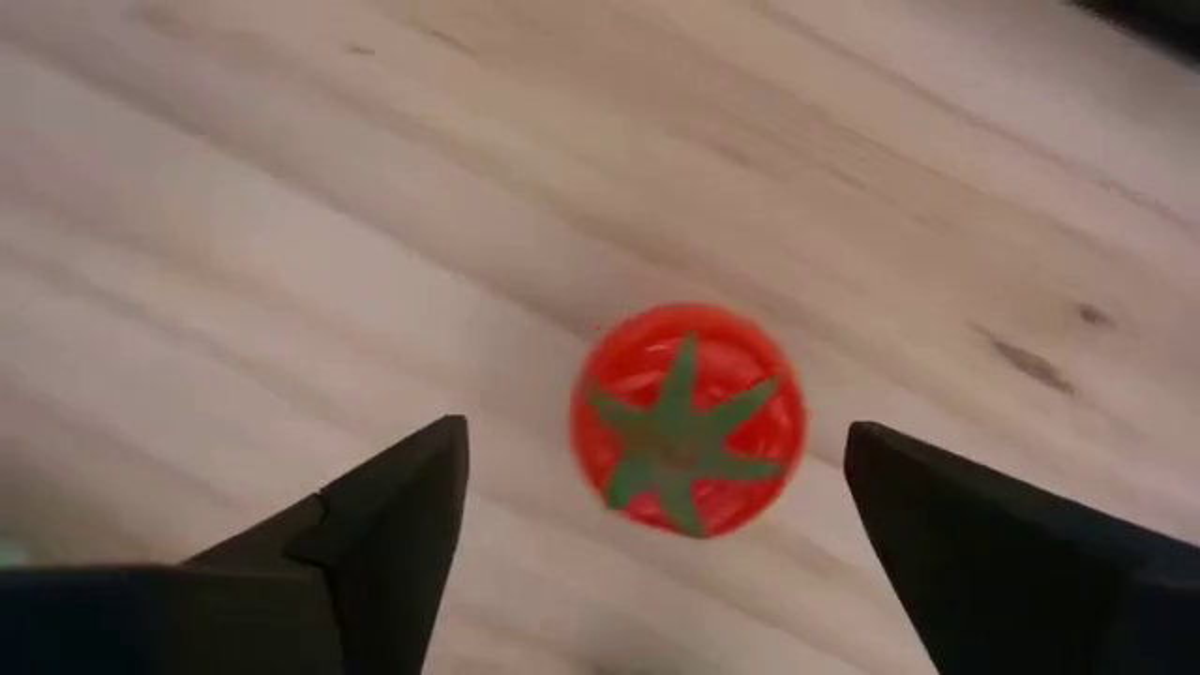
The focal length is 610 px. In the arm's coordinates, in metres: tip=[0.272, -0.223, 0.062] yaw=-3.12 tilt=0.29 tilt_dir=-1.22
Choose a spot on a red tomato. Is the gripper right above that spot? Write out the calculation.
Red tomato: pixel (634, 353)
Where the gripper would land: (655, 424)
Error right in the picture ~ -0.005 m
Error up in the picture ~ 0.014 m
Picture right, in the arm's axes = (cos(yaw), sin(yaw)) = (cos(-3.12), sin(-3.12)) = (-1.000, -0.022)
Picture up, in the arm's axes = (-sin(yaw), cos(yaw)) = (0.022, -1.000)
Move = error right * picture right + error up * picture up = -0.005 * (-1.000, -0.022) + 0.014 * (0.022, -1.000) = (0.005, -0.014) m
New position = tip + move = (0.272, -0.223) + (0.005, -0.014) = (0.277, -0.237) m
Distance to move = sqrt(0.005**2 + (-0.014)**2) = 0.015 m
Lined up (within 0.02 m)? 0.015 < 0.02, so yes
